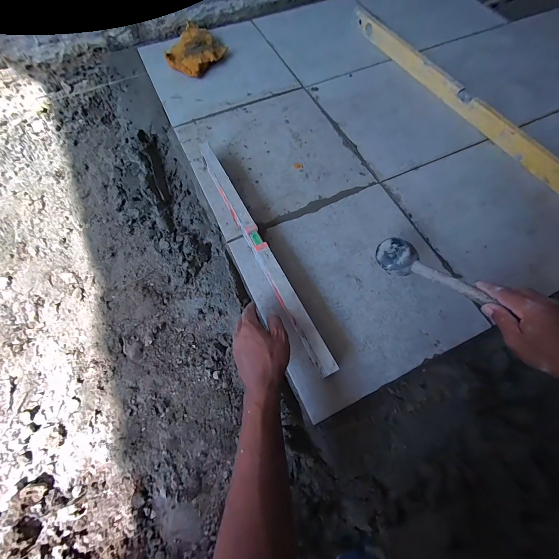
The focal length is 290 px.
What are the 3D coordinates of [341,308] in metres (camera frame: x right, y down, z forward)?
(0.123, 0.057, 0.575)

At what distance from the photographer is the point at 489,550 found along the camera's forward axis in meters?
0.412

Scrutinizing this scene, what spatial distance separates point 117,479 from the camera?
20.04 inches

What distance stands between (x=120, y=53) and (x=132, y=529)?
4.192 feet

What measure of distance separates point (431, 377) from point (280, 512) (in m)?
0.360

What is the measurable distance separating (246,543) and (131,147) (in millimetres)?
865

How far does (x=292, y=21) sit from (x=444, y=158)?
0.762 meters

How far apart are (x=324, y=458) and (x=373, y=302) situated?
294mm

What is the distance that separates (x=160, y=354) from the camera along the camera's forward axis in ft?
1.938

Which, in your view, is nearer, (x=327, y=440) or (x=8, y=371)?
(x=327, y=440)

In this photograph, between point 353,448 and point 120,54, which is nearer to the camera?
point 353,448

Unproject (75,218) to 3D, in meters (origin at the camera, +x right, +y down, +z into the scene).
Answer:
(-0.521, -0.155, 0.743)

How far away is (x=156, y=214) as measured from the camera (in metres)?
0.706

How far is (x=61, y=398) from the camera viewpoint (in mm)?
555

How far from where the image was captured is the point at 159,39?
95.0cm

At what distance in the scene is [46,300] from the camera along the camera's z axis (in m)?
0.660

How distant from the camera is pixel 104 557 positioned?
487 millimetres

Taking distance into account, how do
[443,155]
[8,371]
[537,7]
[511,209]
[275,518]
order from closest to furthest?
[275,518]
[8,371]
[511,209]
[443,155]
[537,7]

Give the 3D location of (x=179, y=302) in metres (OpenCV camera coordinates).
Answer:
(-0.220, 0.050, 0.638)

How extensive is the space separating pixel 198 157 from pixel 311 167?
11.38 inches

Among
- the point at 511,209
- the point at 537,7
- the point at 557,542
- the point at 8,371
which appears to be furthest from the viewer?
the point at 537,7

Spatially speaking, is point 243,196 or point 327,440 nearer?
point 327,440

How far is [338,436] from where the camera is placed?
1.615 ft
